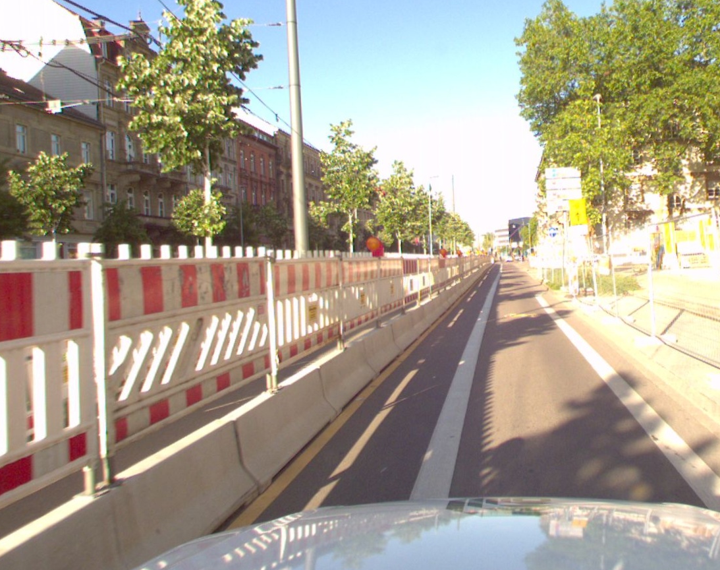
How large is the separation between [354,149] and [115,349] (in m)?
18.3

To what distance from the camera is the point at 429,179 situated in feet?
126

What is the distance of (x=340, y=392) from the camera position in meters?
6.98

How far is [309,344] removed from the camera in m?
6.37

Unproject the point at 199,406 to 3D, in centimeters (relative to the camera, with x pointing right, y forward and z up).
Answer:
(-91, 419, -72)

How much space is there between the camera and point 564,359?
916cm

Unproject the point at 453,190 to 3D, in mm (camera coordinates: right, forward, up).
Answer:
(9924, 64554, 9560)

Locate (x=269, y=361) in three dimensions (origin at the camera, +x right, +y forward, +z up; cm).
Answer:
(-65, 528, -59)

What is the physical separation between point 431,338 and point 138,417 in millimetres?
9322

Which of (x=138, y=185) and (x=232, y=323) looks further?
(x=138, y=185)

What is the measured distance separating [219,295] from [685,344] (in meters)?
8.22

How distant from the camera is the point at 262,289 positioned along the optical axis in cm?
524

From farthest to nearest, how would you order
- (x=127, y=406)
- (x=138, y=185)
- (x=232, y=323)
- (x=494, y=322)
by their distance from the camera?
(x=138, y=185)
(x=494, y=322)
(x=232, y=323)
(x=127, y=406)

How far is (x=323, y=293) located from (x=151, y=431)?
132 inches

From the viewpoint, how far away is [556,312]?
17.7 meters

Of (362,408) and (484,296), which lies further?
(484,296)

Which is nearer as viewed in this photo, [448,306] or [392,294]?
[392,294]

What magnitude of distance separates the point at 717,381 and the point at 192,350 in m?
5.59

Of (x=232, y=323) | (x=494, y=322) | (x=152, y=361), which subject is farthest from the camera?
(x=494, y=322)

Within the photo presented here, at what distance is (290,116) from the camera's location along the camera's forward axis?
15961mm

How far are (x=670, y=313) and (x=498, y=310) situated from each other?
18.0 feet

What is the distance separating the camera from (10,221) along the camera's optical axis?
112 ft

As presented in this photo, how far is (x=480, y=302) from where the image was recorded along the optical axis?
2238 cm
